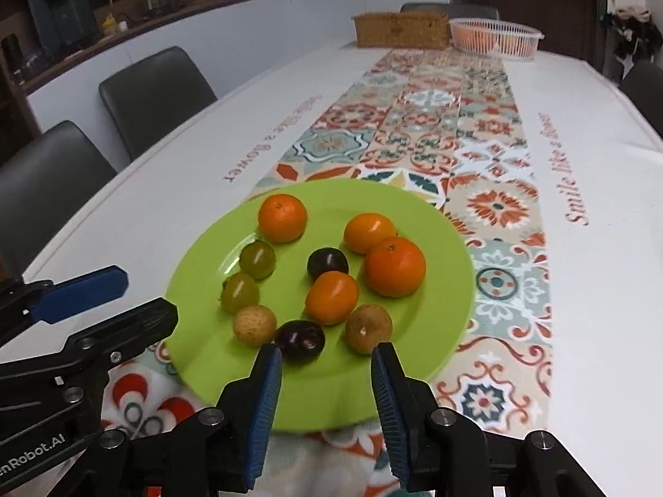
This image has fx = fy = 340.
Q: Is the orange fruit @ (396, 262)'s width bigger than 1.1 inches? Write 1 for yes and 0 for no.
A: 1
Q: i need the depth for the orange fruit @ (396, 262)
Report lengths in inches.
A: 8.1
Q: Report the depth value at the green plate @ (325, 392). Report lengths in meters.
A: 0.175
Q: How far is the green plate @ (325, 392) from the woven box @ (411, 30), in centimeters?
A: 91.1
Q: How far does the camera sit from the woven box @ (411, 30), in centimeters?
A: 73.7
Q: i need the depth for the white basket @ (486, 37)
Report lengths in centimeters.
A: 65.7
